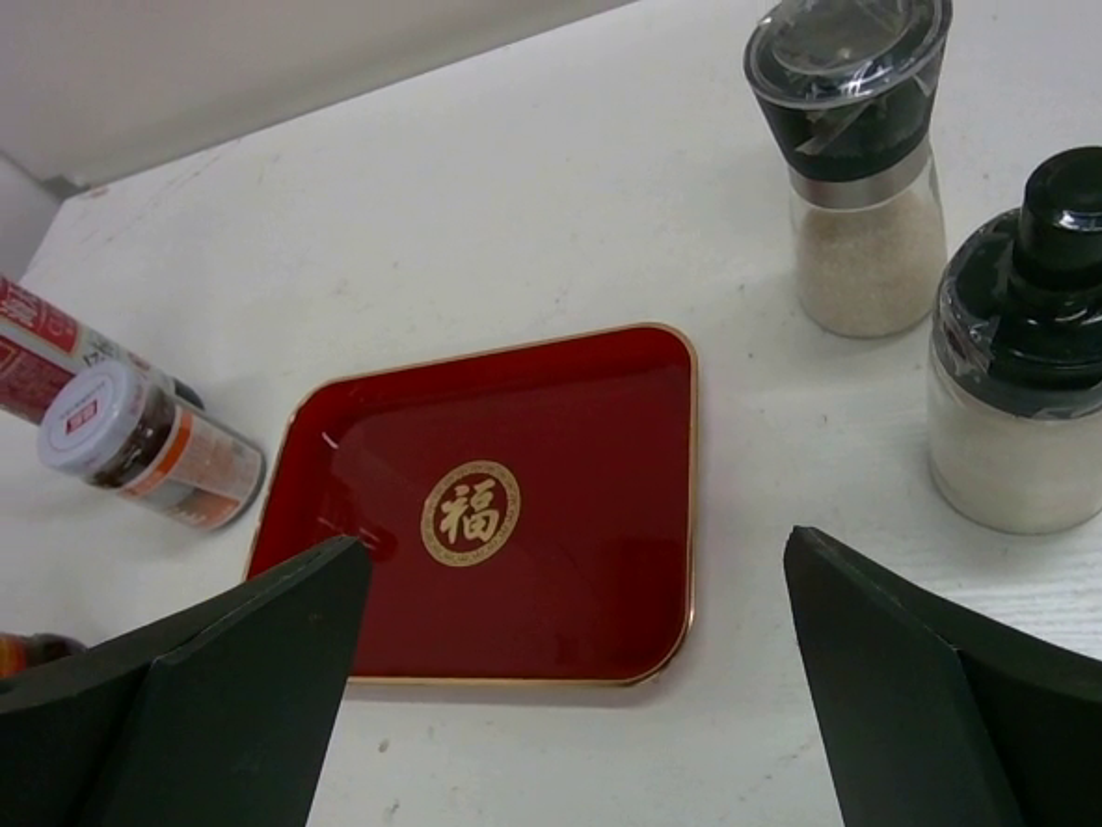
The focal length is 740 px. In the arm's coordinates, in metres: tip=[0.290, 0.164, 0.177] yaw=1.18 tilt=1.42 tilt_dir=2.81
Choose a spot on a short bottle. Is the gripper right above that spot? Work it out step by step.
Short bottle: pixel (1061, 315)
Where the gripper would land: (752, 703)
Error right in the picture: about 0.111 m
Error up in the picture: about 0.060 m
Picture right, in the arm's axes = (cos(yaw), sin(yaw)) = (cos(1.18), sin(1.18)) = (0.381, 0.925)
Picture up, in the arm's axes = (-sin(yaw), cos(yaw)) = (-0.925, 0.381)
Move = error right * picture right + error up * picture up = 0.111 * (0.381, 0.925) + 0.060 * (-0.925, 0.381) = (-0.013, 0.126) m
Target = tip + move = (0.290, 0.164) + (-0.013, 0.126) = (0.277, 0.290) m
Length of the move = sqrt((-0.013)^2 + 0.126^2) = 0.127 m
Lined up (within 0.02 m)? 0.127 >= 0.02, so no
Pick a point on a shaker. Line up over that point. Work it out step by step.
Shaker: pixel (842, 73)
Where the gripper would land: (752, 703)
Error right in the picture: about 0.078 m
Error up in the picture: about 0.150 m
Picture right, in the arm's axes = (cos(yaw), sin(yaw)) = (cos(1.18), sin(1.18)) = (0.381, 0.925)
Picture up, in the arm's axes = (-sin(yaw), cos(yaw)) = (-0.925, 0.381)
Move = error right * picture right + error up * picture up = 0.078 * (0.381, 0.925) + 0.150 * (-0.925, 0.381) = (-0.109, 0.129) m
Target = tip + move = (0.290, 0.164) + (-0.109, 0.129) = (0.181, 0.293) m
Length of the move = sqrt((-0.109)^2 + 0.129^2) = 0.169 m
Lined up before moving (within 0.02 m)? 0.169 >= 0.02, so no
